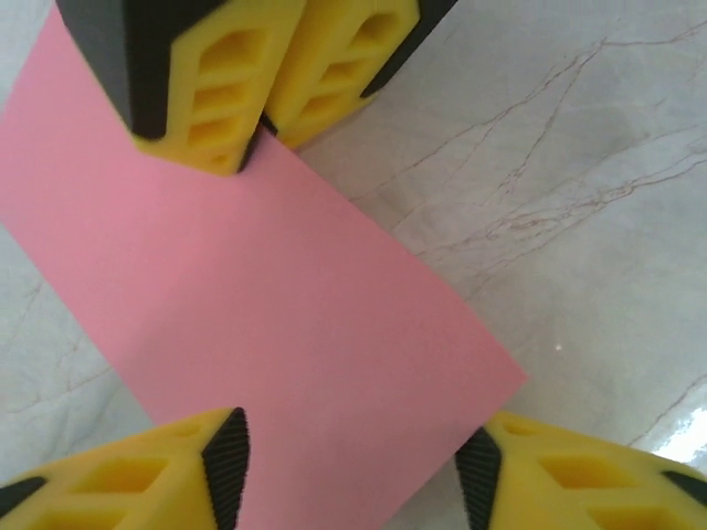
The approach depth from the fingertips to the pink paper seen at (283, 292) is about 24 millimetres.
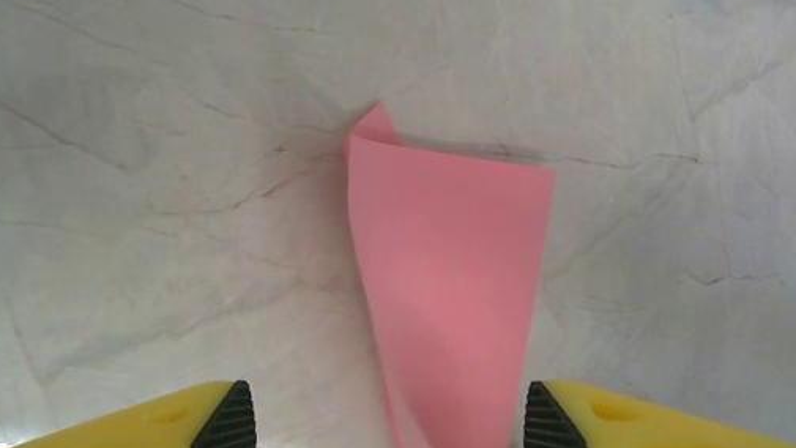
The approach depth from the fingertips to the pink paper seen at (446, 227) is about 97 millimetres.
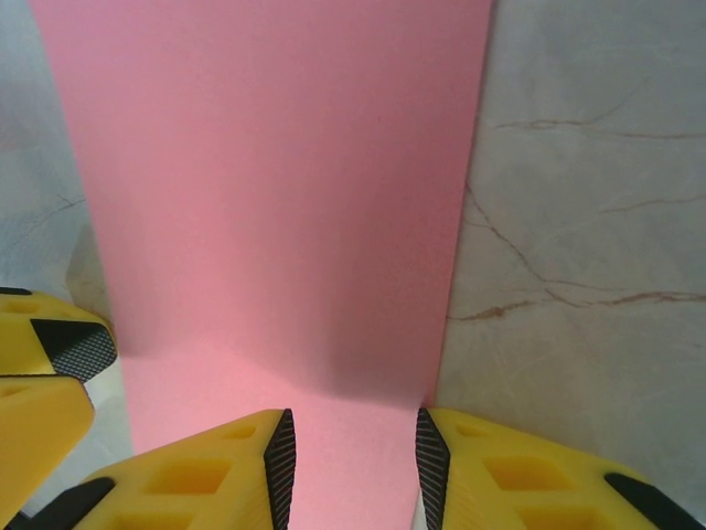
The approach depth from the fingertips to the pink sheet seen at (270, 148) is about 18 millimetres.
